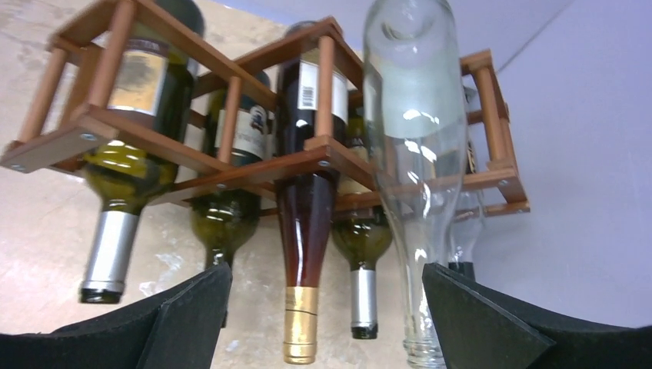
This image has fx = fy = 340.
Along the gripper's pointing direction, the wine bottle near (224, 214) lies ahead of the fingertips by 147 mm.
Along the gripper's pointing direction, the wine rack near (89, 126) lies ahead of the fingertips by 95 mm.
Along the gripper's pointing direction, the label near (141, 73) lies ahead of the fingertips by 188 mm.
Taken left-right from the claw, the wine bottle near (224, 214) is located 103 mm to the left.
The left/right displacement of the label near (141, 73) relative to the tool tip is 155 mm to the left.
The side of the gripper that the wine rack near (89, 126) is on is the left.
